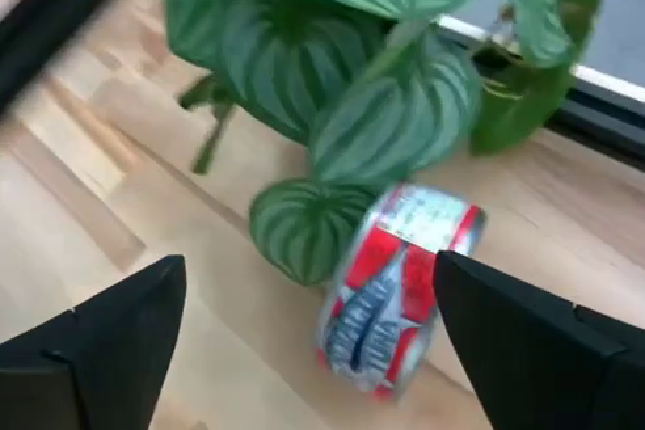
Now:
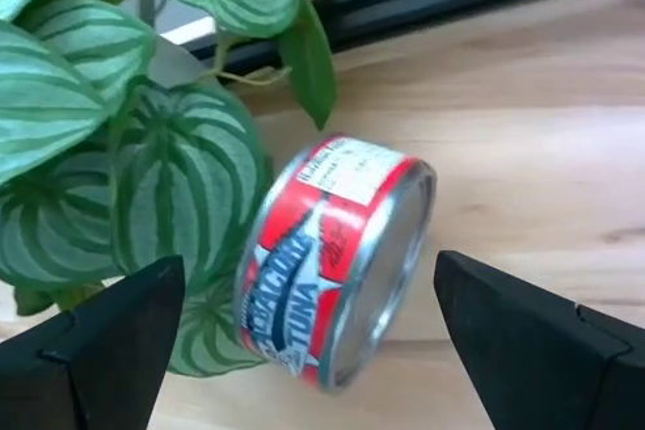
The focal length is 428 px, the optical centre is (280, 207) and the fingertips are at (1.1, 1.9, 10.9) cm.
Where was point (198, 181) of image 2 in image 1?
[409, 113]
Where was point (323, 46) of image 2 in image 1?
[549, 105]
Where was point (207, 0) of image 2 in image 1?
[520, 3]
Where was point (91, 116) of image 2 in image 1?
[397, 6]
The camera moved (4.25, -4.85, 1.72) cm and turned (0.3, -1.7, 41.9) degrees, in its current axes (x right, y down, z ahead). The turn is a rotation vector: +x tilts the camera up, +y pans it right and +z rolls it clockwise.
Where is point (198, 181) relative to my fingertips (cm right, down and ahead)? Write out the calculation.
Same point in image 1: (409, 113)
Lens distortion: small
Without the rotation = (409, 113) rotated by (-0.3, 1.7, -41.9) degrees = (326, 48)
Disparity in y = 48 - 181 = -133 px
Pixels from centre = 48 - 207 = -159 px
Depth = (focal length * move down - pixels from centre * move ahead) / disparity = (428 * (-4.85) - (-159) * 1.72) / (-133) = (-2075.8 - (-273.48)) / (-133) = -1802.32 / (-133) = 13.6 cm
Right of the camera = (x - centre x) * depth / focal length = (198 - 280) * 13.6 / 428 = -2.6 cm
Down from the camera = (y - centre y) * depth / focal length = (181 - 207) * 13.6 / 428 = -0.8 cm
Offset = (right, down, depth) - fingertips = (-2.6, -0.8, 13.6) - (1.1, 1.9, 10.9) = (-3.7, -2.7, 2.7) cm
Between the fingers? no
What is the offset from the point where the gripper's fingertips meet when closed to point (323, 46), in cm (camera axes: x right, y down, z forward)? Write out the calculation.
Same point in image 1: (549, 105)
Lens distortion: small
Without the rotation = (549, 105) rotated by (-0.3, 1.7, -41.9) degrees = (426, -54)
Disparity in x = 426 - 323 = 103 px
Pixels from centre = 426 - 280 = 146 px
Depth = (focal length * move right - pixels from centre * move ahead) / disparity = (428 * 4.25 - 146 * 1.72) / 103 = (1819 - 251.12) / 103 = 1567.88 / 103 = 15.2 cm
Right of the camera = (x - centre x) * depth / focal length = (323 - 280) * 15.2 / 428 = 1.5 cm
Down from the camera = (y - centre y) * depth / focal length = (46 - 207) * 15.2 / 428 = -5.7 cm
Offset = (right, down, depth) - fingertips = (1.5, -5.7, 15.2) - (1.1, 1.9, 10.9) = (0.4, -7.6, 4.3) cm
Between the fingers? no
